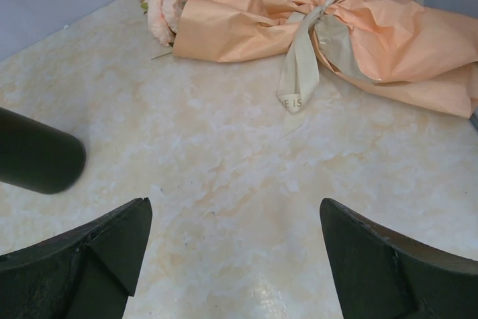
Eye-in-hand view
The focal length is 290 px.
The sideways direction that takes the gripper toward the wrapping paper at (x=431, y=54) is right.
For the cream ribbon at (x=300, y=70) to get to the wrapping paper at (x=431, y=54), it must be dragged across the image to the right.
